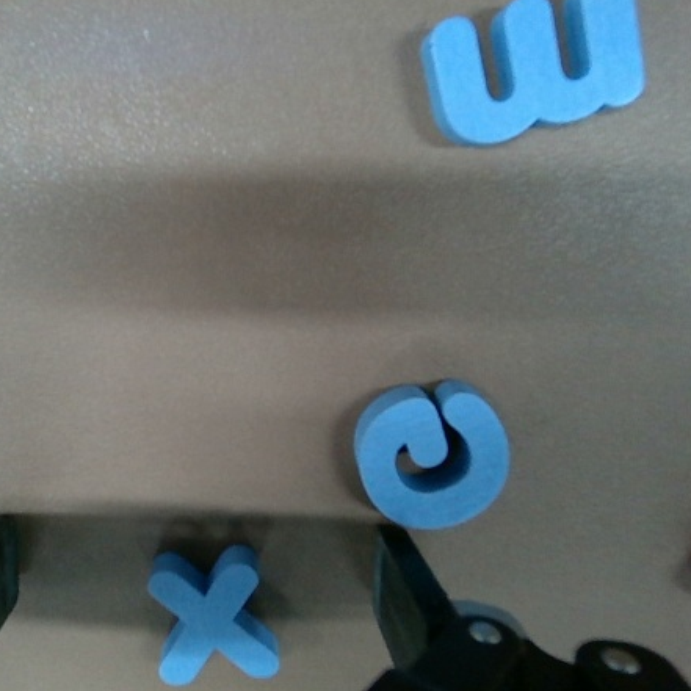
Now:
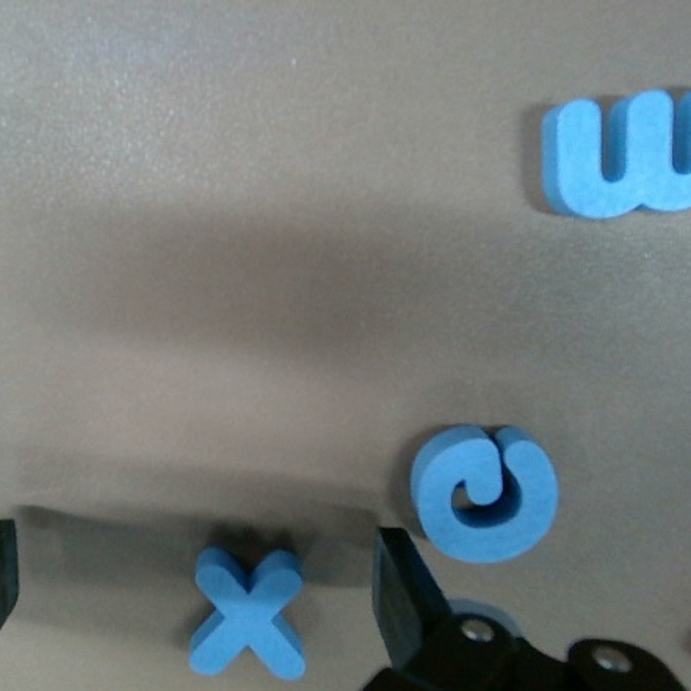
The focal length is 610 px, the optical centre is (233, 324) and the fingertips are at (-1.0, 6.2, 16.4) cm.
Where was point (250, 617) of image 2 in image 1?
[212, 620]
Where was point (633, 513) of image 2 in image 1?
[597, 450]
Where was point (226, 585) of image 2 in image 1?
[180, 591]
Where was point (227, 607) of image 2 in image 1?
[187, 613]
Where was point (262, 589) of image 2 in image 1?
[218, 590]
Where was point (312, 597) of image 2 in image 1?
[277, 589]
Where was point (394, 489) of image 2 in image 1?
[340, 464]
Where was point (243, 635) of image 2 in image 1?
[208, 639]
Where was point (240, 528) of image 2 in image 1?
[191, 527]
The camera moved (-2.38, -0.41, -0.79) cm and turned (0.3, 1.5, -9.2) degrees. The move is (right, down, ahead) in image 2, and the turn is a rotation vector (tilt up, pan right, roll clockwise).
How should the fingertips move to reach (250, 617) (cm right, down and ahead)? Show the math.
In image 1: (212, 620)
Lens distortion: small
With the camera's turn undone = (212, 620) rotated by (-0.3, -1.5, 9.2) degrees = (148, 616)
Disparity in x = 148 - 250 = -102 px
Pixels from centre = 148 - 233 = -85 px
Depth = (focal length * move right - pixels from centre * move ahead) / disparity = (610 * (-2.38) - (-85) * (-0.79)) / (-102) = (-1451.8 - 67.15) / (-102) = -1518.95 / (-102) = 14.9 cm
Right of the camera = (x - centre x) * depth / focal length = (250 - 233) * 14.9 / 610 = 0.4 cm
Down from the camera = (y - centre y) * depth / focal length = (617 - 324) * 14.9 / 610 = 7.2 cm
Offset = (right, down, depth) - fingertips = (0.4, 7.2, 14.9) - (-1.0, 6.2, 16.4) = (1.4, 1.0, -1.5) cm
Would the fingertips close on that exact spot? yes
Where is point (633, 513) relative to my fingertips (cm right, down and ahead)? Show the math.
In image 1: (597, 450)
Lens distortion: small
With the camera's turn undone = (597, 450) rotated by (-0.3, -1.5, 9.2) degrees = (552, 506)
Disparity in x = 552 - 633 = -81 px
Pixels from centre = 552 - 233 = 319 px
Depth = (focal length * move right - pixels from centre * move ahead) / disparity = (610 * (-2.38) - 319 * (-0.79)) / (-81) = (-1451.8 - (-252.01)) / (-81) = -1199.79 / (-81) = 14.8 cm
Right of the camera = (x - centre x) * depth / focal length = (633 - 233) * 14.8 / 610 = 9.7 cm
Down from the camera = (y - centre y) * depth / focal length = (513 - 324) * 14.8 / 610 = 4.6 cm
Offset = (right, down, depth) - fingertips = (9.7, 4.6, 14.8) - (-1.0, 6.2, 16.4) = (10.7, -1.6, -1.6) cm
Would the fingertips close on that exact spot? no
